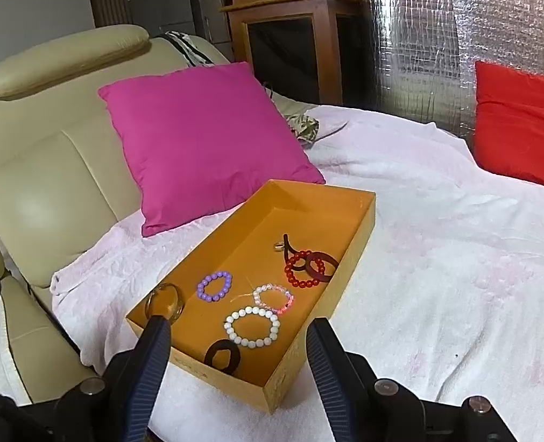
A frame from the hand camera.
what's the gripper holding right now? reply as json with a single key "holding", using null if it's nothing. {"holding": null}
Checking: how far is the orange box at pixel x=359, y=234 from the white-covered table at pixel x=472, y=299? 0.190 m.
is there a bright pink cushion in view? yes, there's a bright pink cushion.
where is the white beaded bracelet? it's inside the shallow open box, along with other bracelets and bands.
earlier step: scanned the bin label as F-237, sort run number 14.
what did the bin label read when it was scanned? F-237
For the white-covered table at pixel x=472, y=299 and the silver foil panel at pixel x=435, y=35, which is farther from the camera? The silver foil panel.
